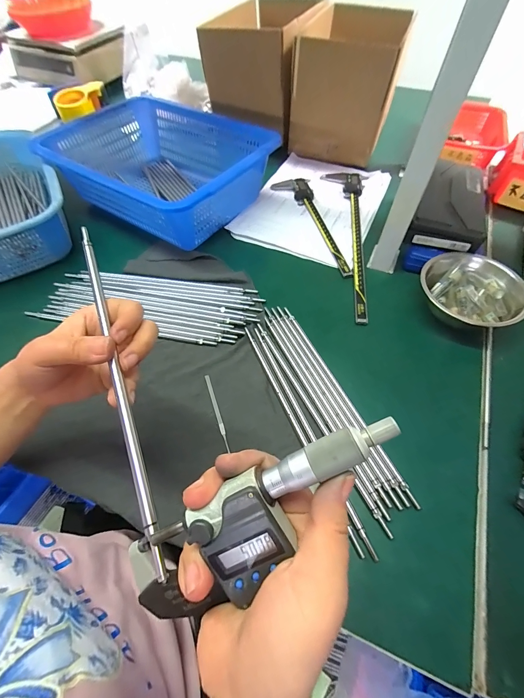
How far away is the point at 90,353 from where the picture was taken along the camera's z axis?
21.1cm

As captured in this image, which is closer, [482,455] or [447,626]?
[447,626]

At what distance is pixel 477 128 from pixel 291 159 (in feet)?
1.417

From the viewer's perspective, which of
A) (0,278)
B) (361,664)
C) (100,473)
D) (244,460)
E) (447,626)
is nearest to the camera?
(244,460)

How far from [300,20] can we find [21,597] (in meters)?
0.862

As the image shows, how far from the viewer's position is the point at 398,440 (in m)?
0.348

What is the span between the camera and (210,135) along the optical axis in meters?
0.584

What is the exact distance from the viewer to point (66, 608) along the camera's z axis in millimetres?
200

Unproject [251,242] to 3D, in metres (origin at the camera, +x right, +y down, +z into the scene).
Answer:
(-0.018, -0.181, 0.525)

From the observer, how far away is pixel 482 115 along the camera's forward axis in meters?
0.669

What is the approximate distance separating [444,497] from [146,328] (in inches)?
12.80

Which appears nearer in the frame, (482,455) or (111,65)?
(482,455)

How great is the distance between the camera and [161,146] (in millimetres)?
639

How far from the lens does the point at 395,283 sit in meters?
0.481

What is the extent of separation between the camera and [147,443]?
0.354 metres

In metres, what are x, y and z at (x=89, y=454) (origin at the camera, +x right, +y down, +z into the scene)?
(-0.183, 0.112, 0.327)

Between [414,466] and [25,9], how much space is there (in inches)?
44.07

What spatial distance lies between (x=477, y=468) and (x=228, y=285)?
0.380m

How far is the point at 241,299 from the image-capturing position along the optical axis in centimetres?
44.8

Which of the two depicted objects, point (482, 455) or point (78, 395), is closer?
point (78, 395)

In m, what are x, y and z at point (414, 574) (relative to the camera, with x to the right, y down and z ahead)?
(0.135, 0.200, 0.272)

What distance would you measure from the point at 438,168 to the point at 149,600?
25.11 inches

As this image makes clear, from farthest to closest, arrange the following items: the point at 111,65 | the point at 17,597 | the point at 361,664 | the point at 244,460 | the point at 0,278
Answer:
the point at 111,65 → the point at 361,664 → the point at 0,278 → the point at 17,597 → the point at 244,460
